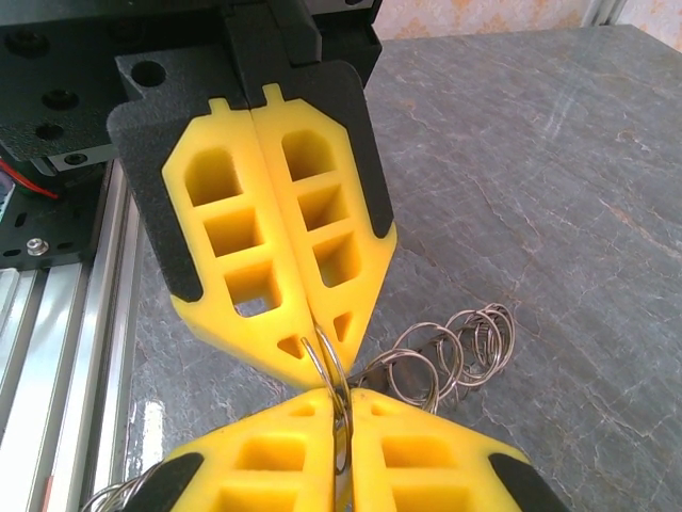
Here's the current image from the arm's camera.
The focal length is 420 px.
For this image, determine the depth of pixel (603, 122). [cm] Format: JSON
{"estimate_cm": 45.5}
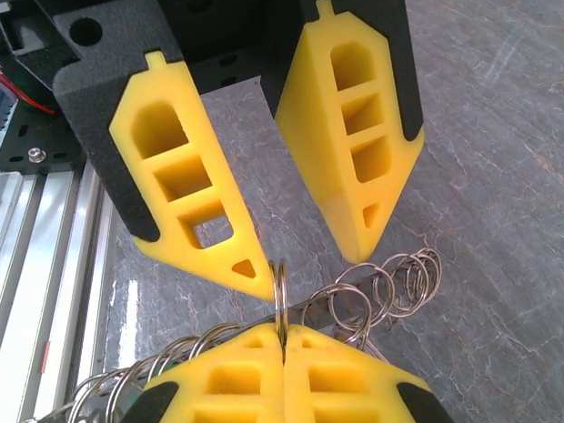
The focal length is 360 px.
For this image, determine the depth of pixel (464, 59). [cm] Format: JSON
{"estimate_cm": 43.0}
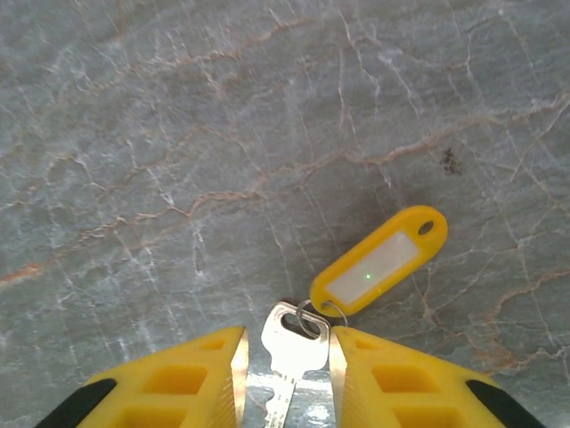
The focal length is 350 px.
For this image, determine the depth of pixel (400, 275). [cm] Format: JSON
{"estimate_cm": 11.0}
